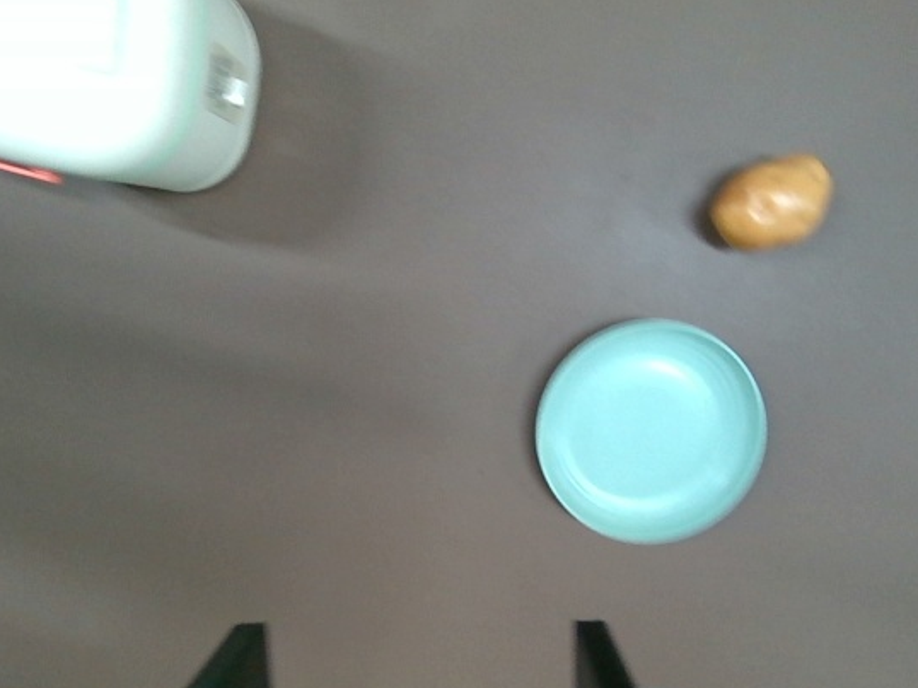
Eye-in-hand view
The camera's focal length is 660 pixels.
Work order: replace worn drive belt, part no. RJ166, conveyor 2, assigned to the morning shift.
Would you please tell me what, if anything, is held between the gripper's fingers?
The gripper isn't holding anything.
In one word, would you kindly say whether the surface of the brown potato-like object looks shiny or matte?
Shiny
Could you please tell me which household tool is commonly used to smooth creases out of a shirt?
A clothes iron
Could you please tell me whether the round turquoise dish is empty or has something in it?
The round turquoise dish is empty.
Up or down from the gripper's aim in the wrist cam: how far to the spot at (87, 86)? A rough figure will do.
Up by 207 millimetres
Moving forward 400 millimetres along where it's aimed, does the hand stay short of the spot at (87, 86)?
No
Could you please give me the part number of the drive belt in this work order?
RJ166
